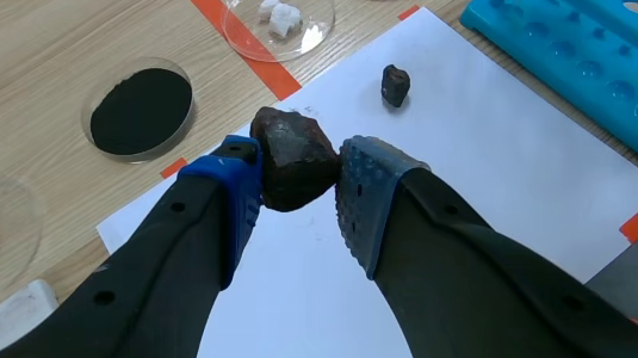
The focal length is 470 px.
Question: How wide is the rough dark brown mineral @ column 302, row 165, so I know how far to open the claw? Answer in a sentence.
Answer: The rough dark brown mineral @ column 302, row 165 is approximately 0.9 inches in width.

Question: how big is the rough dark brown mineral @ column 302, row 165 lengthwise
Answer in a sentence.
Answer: Judging from the image, the rough dark brown mineral @ column 302, row 165 is about 1.3 inches long.

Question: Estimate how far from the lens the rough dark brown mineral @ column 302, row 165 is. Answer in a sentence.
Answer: From the viewpoint of this photo, the rough dark brown mineral @ column 302, row 165 is 5.7 inches away.

